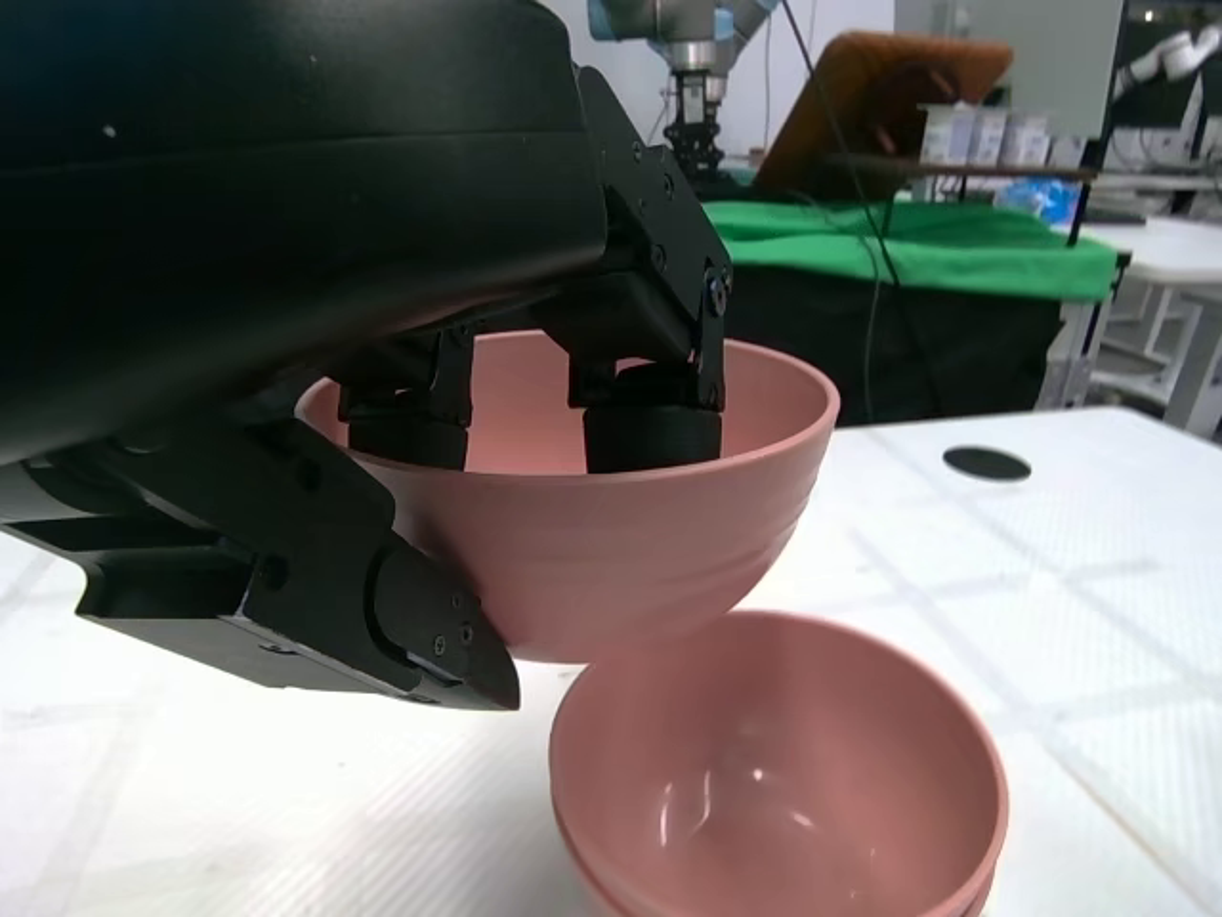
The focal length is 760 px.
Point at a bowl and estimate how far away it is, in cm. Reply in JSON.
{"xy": [766, 763], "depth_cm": 24.8}
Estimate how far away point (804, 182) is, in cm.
109.4
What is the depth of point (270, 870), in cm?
23.9
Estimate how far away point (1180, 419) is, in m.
1.219
